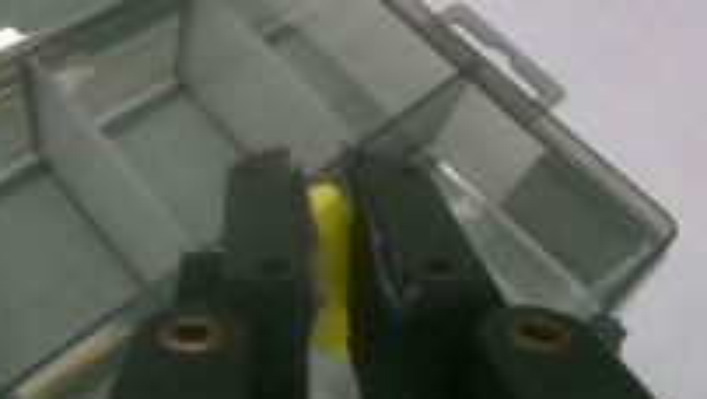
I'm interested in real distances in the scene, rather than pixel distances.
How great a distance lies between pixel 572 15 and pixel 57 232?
0.665ft

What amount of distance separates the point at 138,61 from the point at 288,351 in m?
0.160

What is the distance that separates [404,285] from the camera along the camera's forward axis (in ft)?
0.261

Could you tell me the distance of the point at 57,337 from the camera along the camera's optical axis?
0.178 meters

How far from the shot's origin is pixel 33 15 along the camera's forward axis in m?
0.222

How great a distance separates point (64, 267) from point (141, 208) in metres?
0.039

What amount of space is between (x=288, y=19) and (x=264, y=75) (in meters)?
0.062

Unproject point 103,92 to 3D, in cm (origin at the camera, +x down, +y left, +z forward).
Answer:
(-3.1, 7.3, 21.3)

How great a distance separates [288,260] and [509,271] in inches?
6.09

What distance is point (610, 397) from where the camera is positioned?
2.58 inches

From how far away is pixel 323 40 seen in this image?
9.63 inches

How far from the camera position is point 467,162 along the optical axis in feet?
0.753

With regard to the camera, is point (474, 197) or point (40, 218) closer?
point (40, 218)

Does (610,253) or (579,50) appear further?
(579,50)

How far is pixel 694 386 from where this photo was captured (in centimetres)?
22.4

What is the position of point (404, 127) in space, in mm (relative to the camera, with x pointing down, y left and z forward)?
(-18, -12, 195)

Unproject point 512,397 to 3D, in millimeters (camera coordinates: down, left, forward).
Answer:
(16, -13, 65)

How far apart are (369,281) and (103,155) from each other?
97 millimetres

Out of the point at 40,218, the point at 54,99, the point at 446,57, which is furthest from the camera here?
the point at 446,57

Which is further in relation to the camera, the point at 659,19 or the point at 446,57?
the point at 659,19

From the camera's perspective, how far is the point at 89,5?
0.229 m

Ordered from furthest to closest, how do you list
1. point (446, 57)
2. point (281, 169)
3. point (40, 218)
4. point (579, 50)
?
1. point (579, 50)
2. point (446, 57)
3. point (40, 218)
4. point (281, 169)

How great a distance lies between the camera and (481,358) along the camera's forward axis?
72 millimetres
